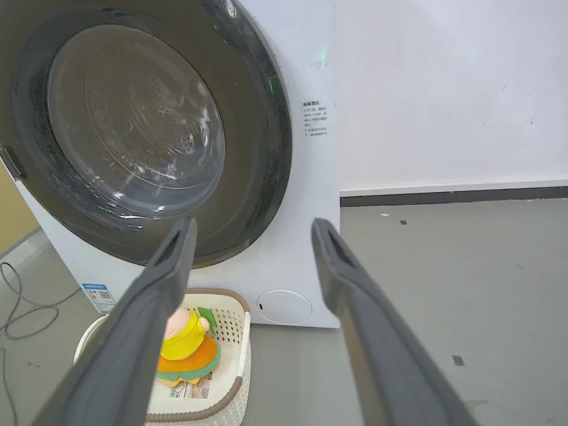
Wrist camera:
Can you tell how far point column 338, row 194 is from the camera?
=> 17.7 inches
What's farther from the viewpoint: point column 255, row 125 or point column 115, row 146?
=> point column 115, row 146
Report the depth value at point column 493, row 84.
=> 32.3 inches
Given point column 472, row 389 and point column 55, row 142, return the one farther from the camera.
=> point column 472, row 389
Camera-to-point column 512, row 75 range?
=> 31.8 inches
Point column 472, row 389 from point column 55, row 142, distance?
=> 33.2 inches
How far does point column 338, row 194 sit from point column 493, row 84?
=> 26.9 inches
